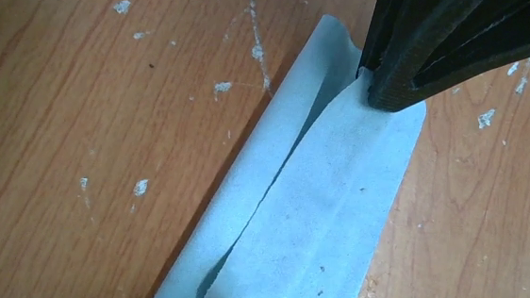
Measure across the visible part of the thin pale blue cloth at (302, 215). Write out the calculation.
Real span ~ 6.4 cm
Endpoints: (228, 171), (371, 256)
Span in the image = sqrt((371 - 228)**2 + (256 - 171)**2) = 166 px
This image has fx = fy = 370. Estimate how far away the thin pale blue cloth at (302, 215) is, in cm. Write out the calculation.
Distance = focal length * real span / span in the image = 370 * 6.4 / 166 = 14.3 cm
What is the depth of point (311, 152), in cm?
13.9
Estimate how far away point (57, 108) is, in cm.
12.3
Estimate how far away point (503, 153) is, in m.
0.169
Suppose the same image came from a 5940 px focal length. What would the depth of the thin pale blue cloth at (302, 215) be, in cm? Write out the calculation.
Distance = focal length * real span / span in the image = 5940 * 6.4 / 166 = 229.0 cm
